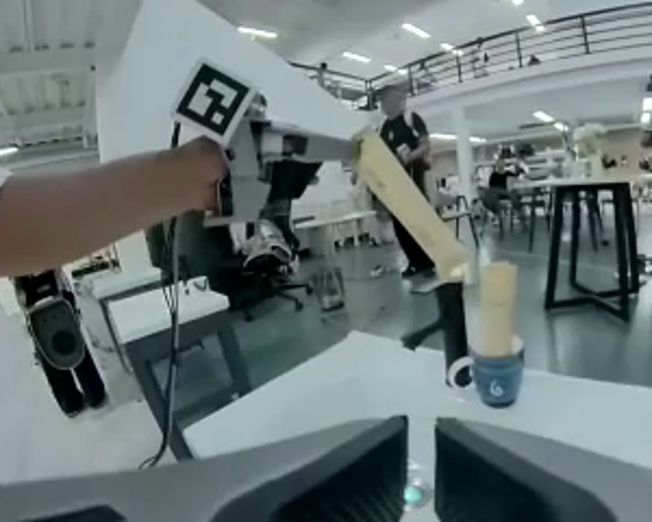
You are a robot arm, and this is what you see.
Operator: Work out how far the spot at pixel <320, 118> is from the camera's viewpoint.
Robot: 5.02 meters
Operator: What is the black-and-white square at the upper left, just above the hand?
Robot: A printed fiducial marker
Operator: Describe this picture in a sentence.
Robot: In a large, bright workspace, an arm reaches in holding a gripper device with a square black-and-white marker near a white table, while a person stands in the background.
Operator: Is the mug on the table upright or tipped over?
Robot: The mug is standing upright.
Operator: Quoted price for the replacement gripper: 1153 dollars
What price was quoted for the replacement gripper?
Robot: 1153 dollars
Operator: The spot at pixel <274, 277> is it farther from camera than the spot at pixel <522, 51>?
Robot: No
Operator: please estimate depth for the spot at pixel <183, 203>
Robot: 0.35 meters
Operator: Which of the two, the blue cup seen at <487, 379> or the spot at pixel <348, 331>, is further from the camera?
Robot: The spot at pixel <348, 331>
